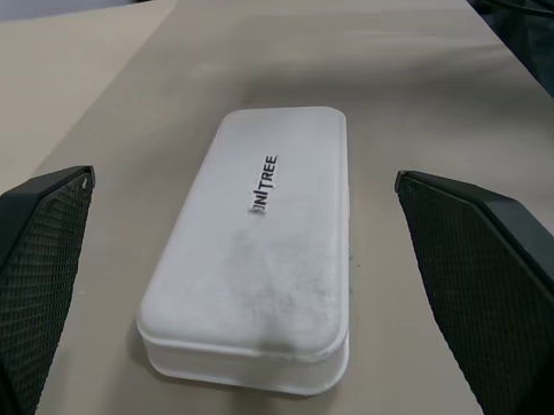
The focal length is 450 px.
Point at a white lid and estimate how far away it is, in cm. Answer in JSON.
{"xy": [250, 281], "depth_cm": 19.2}
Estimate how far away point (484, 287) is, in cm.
7.1
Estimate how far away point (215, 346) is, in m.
0.170
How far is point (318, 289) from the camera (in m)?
0.182
